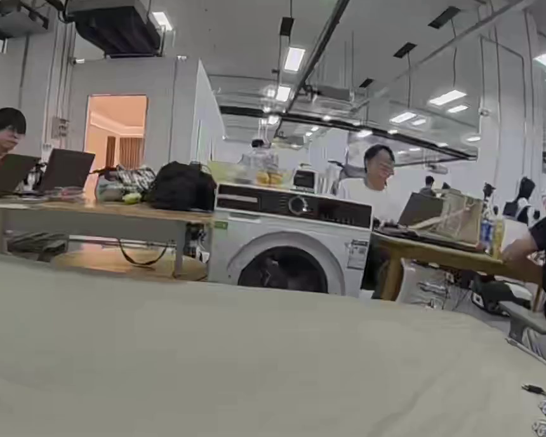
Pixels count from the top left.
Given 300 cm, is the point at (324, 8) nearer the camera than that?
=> no
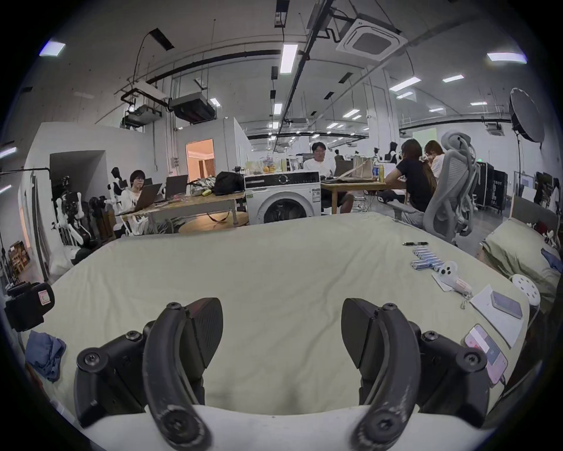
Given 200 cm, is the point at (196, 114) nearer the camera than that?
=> no
